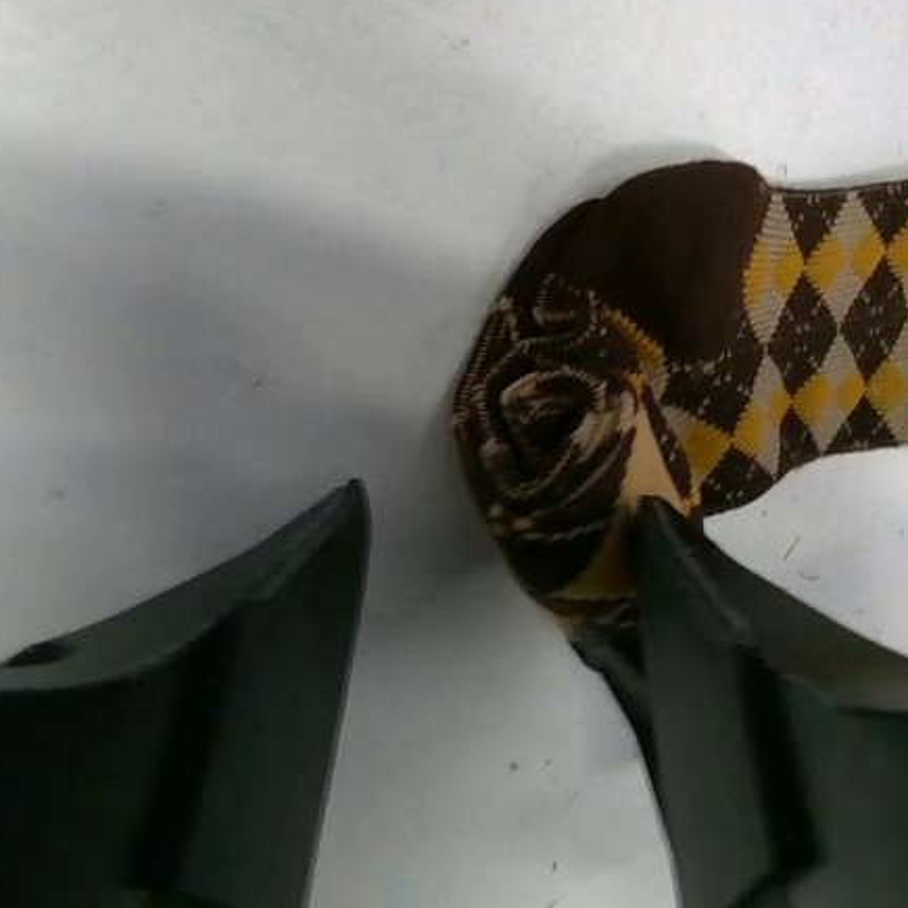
Input: After going 3 centimetres forward, am I still short of the patterned sock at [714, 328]?
Output: yes
Input: How far must the arm move sideways so the gripper is aligned with the patterned sock?
Output: 4.6 centimetres right
